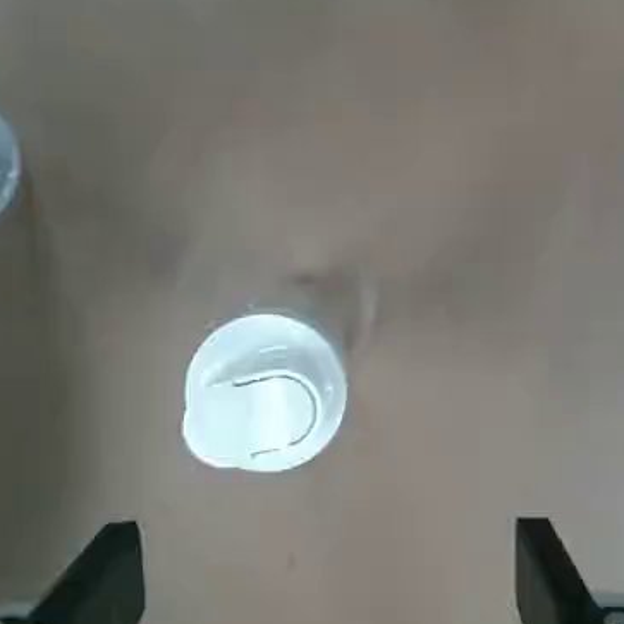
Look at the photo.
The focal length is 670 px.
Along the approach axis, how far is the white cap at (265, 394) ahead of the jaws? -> Approx. 64 mm.
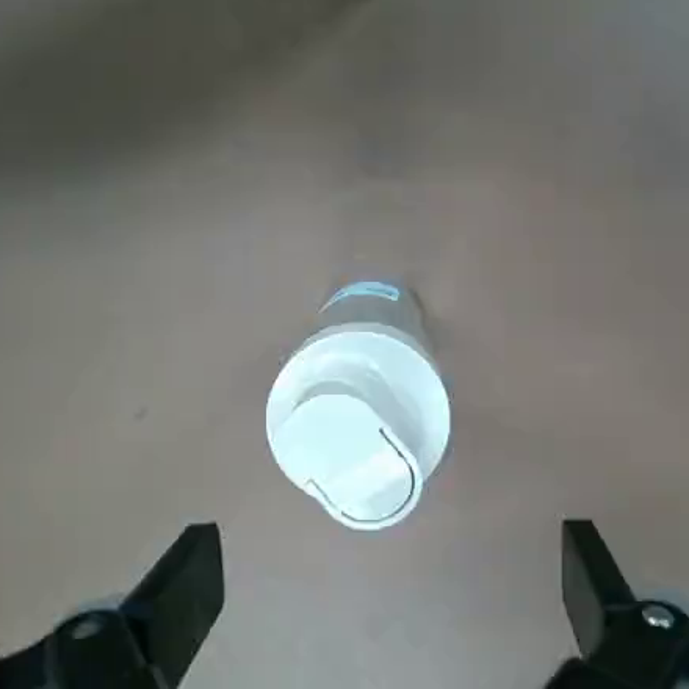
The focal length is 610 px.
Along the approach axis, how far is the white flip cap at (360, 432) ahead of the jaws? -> Approx. 12 mm.
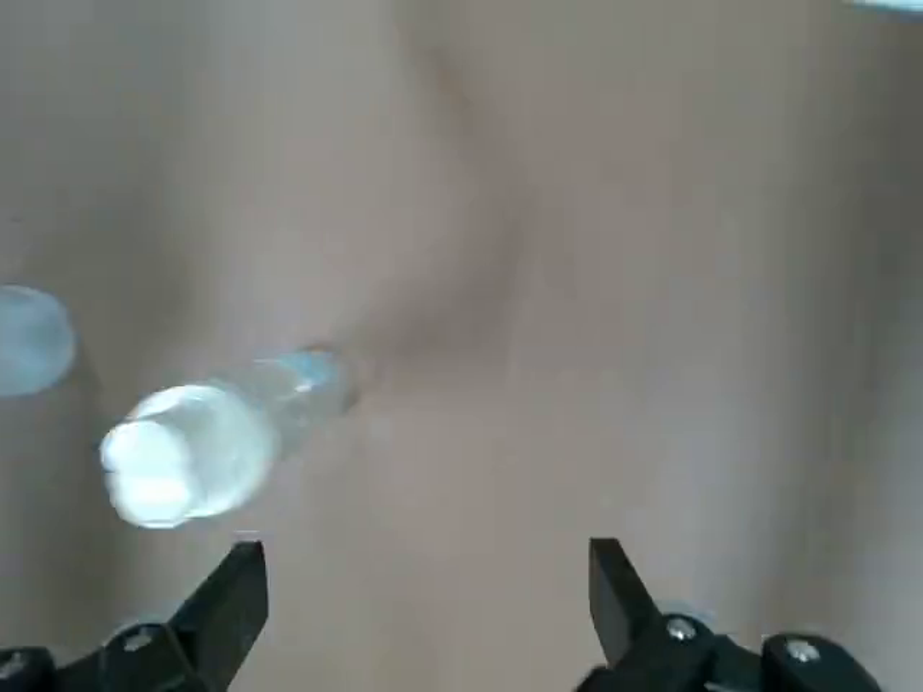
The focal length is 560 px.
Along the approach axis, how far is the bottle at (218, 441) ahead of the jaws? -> Approx. 105 mm.
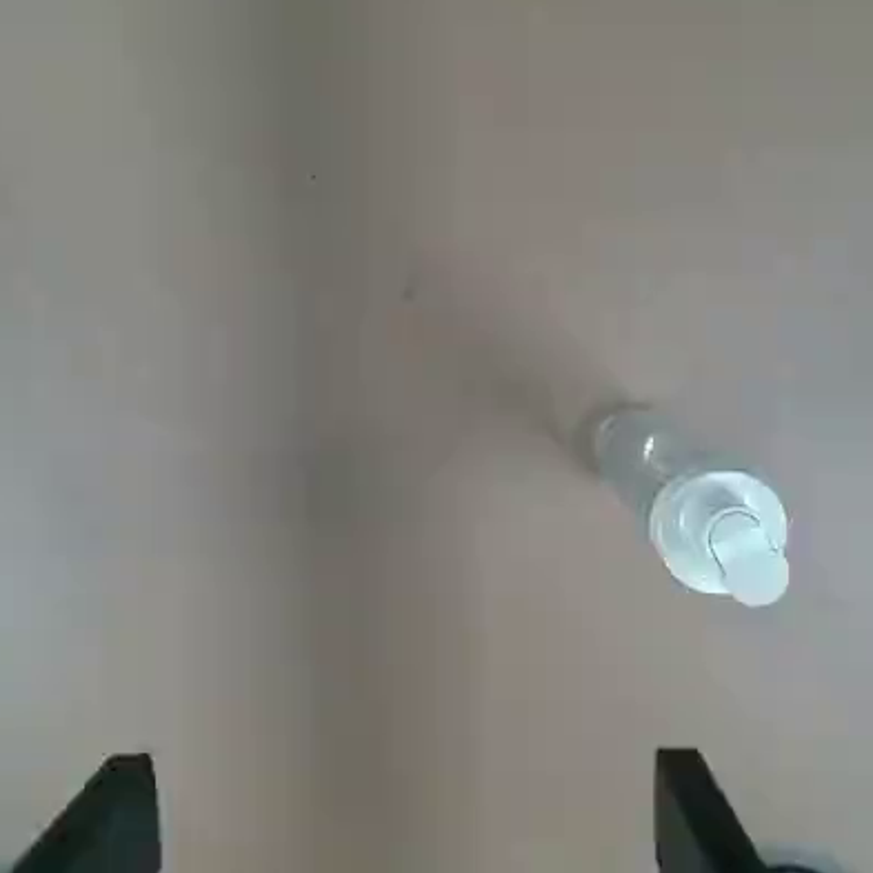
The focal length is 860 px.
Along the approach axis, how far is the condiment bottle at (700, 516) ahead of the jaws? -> Approx. 239 mm.
